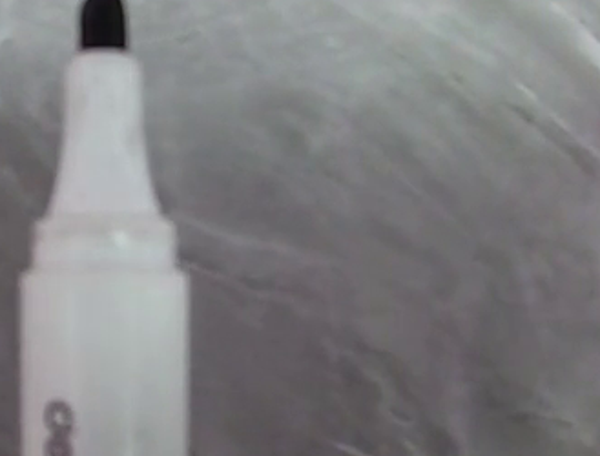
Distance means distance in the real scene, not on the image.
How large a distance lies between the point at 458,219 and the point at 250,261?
48 mm

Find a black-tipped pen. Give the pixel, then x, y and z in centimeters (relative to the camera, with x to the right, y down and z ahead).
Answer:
(103,371), at (-1.5, 1.1, 5.8)

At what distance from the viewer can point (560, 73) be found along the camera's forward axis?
0.601ft

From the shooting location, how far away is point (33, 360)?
5.9 cm

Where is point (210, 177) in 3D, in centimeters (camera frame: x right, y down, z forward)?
(-1.8, -1.0, 15.3)

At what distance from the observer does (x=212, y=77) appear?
0.522 ft

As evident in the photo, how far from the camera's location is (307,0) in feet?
0.558

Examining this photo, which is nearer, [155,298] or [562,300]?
[155,298]

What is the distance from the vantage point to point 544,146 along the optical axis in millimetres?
176

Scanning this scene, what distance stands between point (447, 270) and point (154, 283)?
0.109 metres

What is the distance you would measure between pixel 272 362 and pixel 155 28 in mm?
74

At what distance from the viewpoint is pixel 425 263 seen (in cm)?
16.0

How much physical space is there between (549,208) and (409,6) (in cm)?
5.7

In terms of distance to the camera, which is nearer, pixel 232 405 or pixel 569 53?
pixel 232 405

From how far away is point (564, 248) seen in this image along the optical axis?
170 mm

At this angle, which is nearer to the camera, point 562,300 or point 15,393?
point 15,393

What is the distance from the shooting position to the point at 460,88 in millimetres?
174

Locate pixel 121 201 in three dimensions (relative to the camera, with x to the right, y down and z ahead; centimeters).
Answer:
(-1.5, -0.2, 6.2)
